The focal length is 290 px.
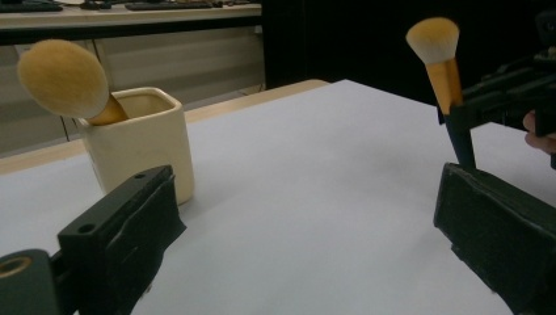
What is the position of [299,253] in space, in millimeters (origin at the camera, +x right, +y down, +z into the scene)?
(19, 87, 257)

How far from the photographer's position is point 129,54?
1.37 meters

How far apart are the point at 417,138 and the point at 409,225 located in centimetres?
21.2

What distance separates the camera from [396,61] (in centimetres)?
113.1

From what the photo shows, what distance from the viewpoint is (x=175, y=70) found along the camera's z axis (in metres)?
1.55

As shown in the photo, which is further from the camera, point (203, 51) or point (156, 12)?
point (203, 51)

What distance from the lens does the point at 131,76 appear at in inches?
55.77

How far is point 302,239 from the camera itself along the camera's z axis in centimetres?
27.2

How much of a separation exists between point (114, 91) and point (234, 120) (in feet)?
3.85

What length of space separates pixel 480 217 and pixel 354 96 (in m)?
0.58

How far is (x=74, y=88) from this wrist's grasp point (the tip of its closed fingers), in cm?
16.2

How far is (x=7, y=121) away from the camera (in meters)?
1.13

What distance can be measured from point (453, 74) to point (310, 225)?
183 mm

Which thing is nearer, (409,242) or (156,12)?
(409,242)

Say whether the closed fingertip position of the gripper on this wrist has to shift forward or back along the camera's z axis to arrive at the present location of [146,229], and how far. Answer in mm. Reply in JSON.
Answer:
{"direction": "back", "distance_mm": 43}

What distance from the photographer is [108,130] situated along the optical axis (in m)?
0.22

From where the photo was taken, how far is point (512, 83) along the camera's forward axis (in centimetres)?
25.2

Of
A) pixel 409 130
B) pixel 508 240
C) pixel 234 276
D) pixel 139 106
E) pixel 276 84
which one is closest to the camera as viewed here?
pixel 508 240

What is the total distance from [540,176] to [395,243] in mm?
261

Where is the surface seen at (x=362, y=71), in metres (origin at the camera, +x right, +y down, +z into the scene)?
(0.380, -0.389, 1.284)

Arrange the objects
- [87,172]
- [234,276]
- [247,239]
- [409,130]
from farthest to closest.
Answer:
[409,130], [87,172], [247,239], [234,276]

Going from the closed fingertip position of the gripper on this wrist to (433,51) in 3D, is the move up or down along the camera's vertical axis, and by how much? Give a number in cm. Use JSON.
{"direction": "up", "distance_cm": 8.9}

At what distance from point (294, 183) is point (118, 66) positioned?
53.58 inches

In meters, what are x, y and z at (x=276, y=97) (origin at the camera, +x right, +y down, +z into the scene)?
(-0.006, -0.137, 0.650)

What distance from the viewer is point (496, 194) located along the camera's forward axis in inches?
2.57

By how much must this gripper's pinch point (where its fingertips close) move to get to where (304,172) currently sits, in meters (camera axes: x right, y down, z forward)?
(0.024, 0.012, 0.254)

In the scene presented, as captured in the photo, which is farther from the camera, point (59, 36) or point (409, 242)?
point (59, 36)
